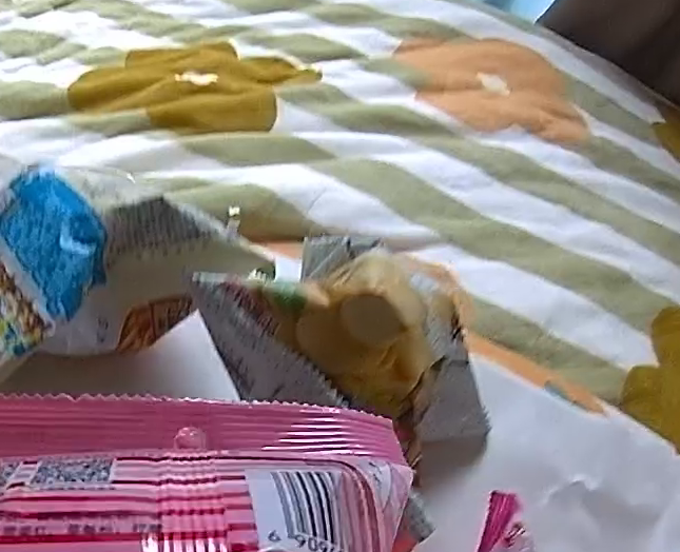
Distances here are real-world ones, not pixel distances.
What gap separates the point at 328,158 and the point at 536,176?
296 millimetres

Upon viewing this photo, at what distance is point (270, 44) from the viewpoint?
0.98m

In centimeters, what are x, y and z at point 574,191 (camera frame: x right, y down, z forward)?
(33.3, -12.8, 86.5)

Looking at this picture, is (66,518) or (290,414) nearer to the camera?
(66,518)

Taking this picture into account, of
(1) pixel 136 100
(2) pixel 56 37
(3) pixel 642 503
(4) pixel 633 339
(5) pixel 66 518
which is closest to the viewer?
(5) pixel 66 518

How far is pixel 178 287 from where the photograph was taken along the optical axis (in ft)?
0.91

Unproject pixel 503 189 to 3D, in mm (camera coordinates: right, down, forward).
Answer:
(219, -119, 834)

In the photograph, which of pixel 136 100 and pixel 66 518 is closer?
pixel 66 518

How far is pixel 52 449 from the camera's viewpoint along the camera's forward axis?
0.12 m

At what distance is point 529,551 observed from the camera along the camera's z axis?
0.22 meters

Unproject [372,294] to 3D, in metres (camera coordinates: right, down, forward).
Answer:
(0.012, 0.007, 0.244)

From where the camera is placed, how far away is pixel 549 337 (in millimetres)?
666

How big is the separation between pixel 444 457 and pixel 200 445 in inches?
7.83

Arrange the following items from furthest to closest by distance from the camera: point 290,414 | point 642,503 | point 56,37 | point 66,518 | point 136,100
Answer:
point 56,37 > point 136,100 > point 642,503 > point 290,414 > point 66,518

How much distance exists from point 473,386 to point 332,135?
583 mm

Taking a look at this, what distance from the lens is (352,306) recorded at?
0.24m

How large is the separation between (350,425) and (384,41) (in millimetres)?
995

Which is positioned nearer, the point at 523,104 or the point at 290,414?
the point at 290,414

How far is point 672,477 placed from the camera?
0.31 meters

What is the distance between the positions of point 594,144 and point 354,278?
0.84 metres

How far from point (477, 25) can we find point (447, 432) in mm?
999

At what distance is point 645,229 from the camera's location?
2.751ft

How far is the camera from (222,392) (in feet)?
0.98
